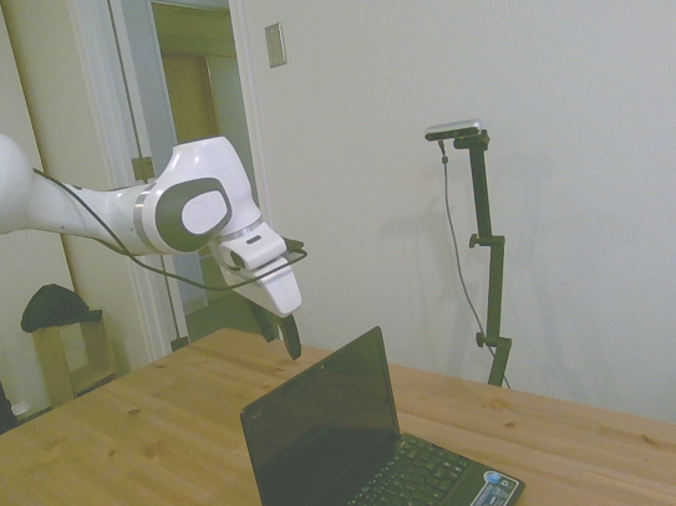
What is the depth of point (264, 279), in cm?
65.5
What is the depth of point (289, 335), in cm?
73.9
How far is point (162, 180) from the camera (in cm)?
61.9
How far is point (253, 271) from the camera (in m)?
0.662
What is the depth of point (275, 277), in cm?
66.0
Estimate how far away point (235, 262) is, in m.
0.678
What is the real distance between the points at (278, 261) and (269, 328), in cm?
19.7
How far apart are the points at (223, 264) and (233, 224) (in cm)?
6.8
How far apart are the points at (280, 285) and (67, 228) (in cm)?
27.6
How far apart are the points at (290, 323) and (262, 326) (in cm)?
10.3
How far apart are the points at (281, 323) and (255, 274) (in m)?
0.103
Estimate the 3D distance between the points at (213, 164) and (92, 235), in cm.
18.2
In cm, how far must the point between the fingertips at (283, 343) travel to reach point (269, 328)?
4.3
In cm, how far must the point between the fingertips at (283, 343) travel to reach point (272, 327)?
4.3
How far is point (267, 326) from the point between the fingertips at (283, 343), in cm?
4.6
